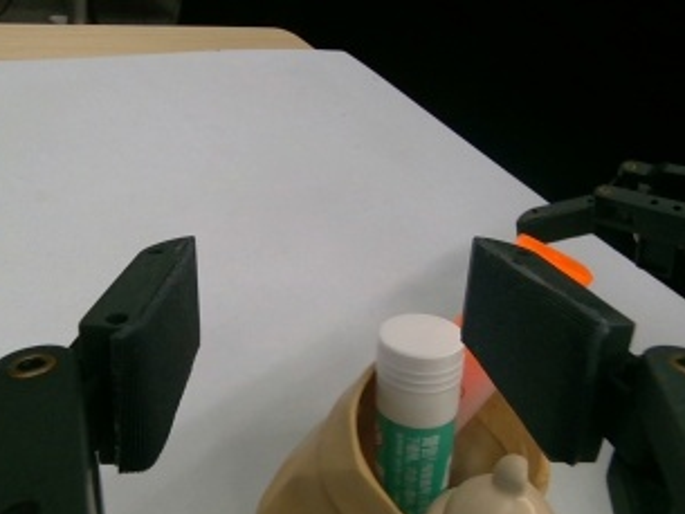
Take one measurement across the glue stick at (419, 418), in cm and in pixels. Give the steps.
Physical size ≈ 2.3 cm
Edge pixels: (378, 418), (454, 418)
Size in pixels = 454 - 378 = 76 px
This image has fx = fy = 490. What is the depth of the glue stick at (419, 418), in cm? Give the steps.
Distance = focal length · physical size / size in pixels = 490 · 2.3 / 76 = 14.8 cm
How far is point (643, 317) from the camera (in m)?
0.396
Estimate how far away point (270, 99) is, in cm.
43.5
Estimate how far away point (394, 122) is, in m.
0.495
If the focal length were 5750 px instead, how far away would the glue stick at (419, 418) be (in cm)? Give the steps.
Distance = focal length · physical size / size in pixels = 5750 · 2.3 / 76 = 174.0 cm
